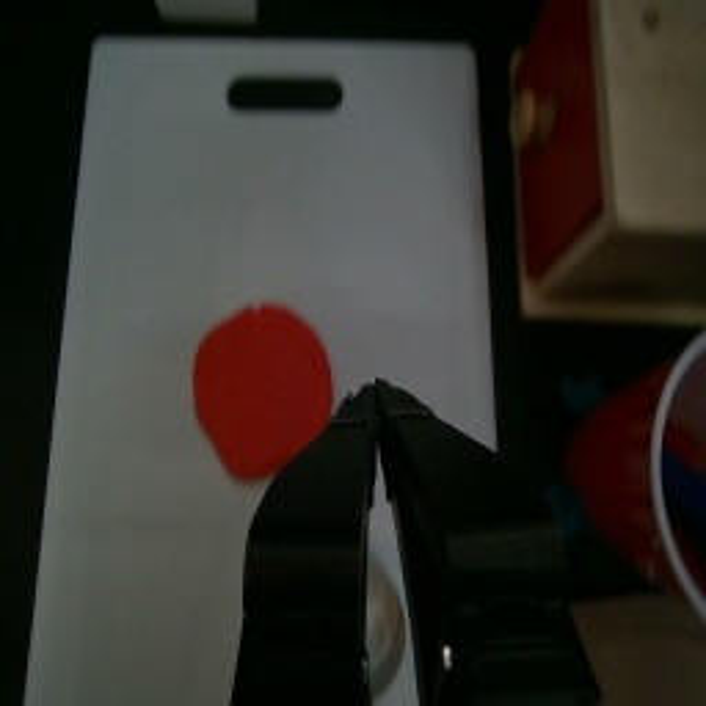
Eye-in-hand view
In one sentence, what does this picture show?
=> It shows a black gripper above a white board with a flat red piece on it, next to a wooden box and a red container.
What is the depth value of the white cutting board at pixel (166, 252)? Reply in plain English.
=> Close to 11.3 inches.
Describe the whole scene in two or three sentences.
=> A dark gripper points over a white cutting board that has a flat, roughly round red piece lying on it. To the right are a pale wooden box with a red front and a knob, and below it a red container with a white rim. The scene is dimly lit and the surface around the board is very dark.
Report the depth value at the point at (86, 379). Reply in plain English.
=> 10.7 inches.
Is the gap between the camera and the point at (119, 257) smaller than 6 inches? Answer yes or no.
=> no
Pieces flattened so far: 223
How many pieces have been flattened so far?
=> 223 pieces
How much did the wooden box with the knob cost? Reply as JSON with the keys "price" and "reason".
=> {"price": null, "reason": "The photo can't show what the box cost."}
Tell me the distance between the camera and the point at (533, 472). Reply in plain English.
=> Maybe 10.4 inches.
